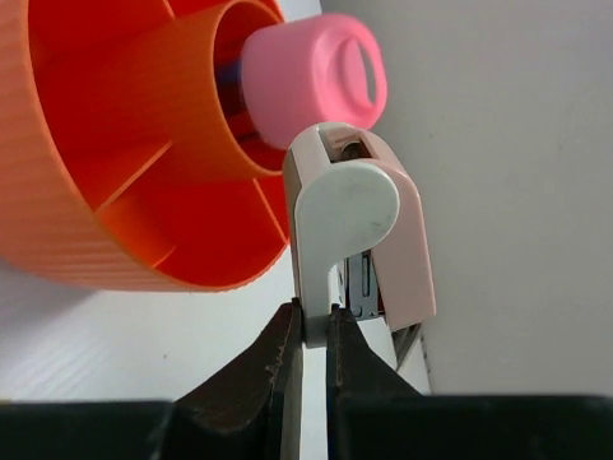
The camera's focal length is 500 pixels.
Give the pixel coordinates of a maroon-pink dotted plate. I can't find the maroon-pink dotted plate in this picture.
Is the distance from the camera to the point at (372, 279) greater than the distance to the point at (57, 8)? No
Is there a small white-and-pink plastic block in view? Yes
What's the depth of the point at (139, 418) in this frame in millimetres? It's 34 mm away.
Locate the round ribbed orange plastic bowl and estimate the distance from the camera (millimetres). (41, 190), 148 mm
